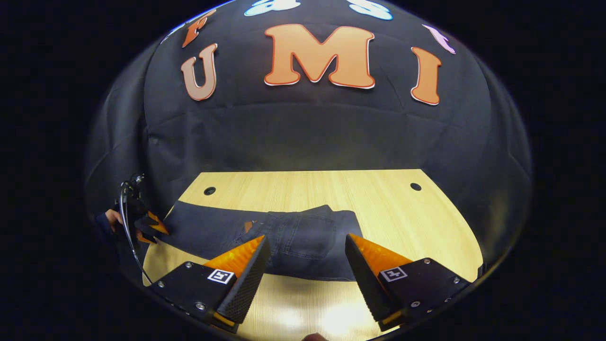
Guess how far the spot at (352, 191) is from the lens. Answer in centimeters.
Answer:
54.0 centimeters.
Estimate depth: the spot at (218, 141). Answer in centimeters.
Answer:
58.2 centimeters.
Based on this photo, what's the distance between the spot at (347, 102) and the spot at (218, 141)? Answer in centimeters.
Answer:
55.5 centimeters.
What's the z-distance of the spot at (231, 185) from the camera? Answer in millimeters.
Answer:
572 millimeters.
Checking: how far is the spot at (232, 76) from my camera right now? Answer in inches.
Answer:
15.4 inches.
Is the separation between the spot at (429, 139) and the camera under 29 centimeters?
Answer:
Nope.
